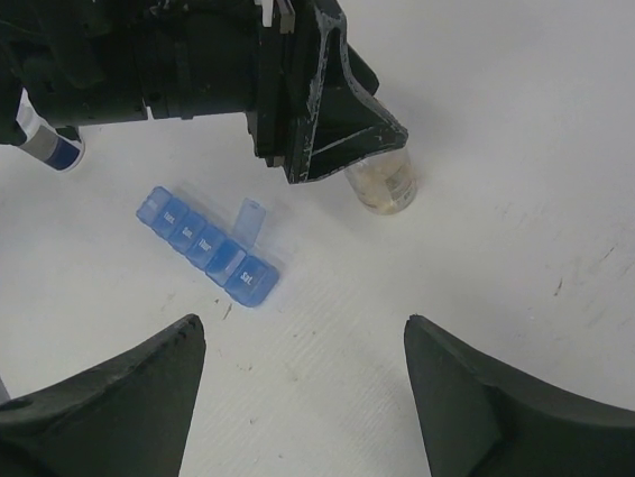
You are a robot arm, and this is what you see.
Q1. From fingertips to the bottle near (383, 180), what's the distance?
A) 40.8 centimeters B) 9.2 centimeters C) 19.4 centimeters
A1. C

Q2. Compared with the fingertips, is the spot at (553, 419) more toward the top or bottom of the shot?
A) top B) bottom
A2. B

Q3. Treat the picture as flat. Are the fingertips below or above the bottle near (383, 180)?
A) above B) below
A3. B

